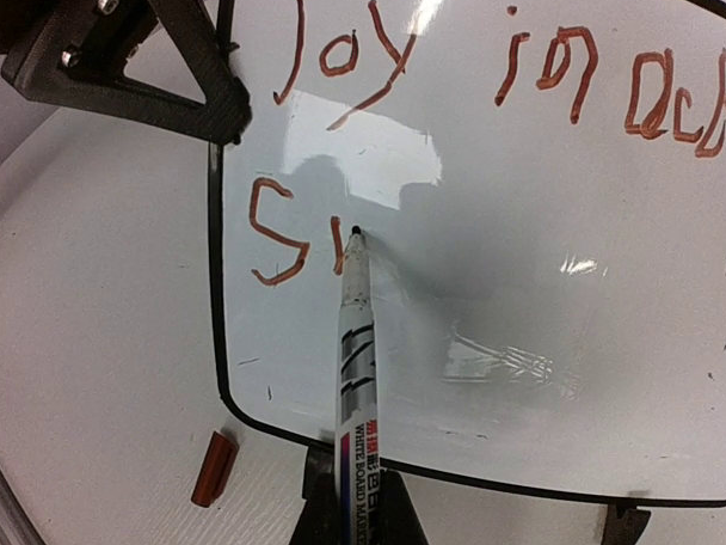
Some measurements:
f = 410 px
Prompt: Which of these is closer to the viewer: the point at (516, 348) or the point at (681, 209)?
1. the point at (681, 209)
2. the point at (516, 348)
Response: 1

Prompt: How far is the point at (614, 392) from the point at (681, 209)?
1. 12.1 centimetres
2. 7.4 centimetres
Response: 2

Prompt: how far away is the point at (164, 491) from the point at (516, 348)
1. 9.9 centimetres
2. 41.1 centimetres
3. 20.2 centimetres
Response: 3

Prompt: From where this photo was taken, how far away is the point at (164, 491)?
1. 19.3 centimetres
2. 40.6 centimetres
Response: 1

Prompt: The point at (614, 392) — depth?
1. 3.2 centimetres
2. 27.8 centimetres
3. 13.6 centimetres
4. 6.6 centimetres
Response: 3

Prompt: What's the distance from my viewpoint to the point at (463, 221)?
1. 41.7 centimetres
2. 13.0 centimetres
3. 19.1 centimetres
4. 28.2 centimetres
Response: 2

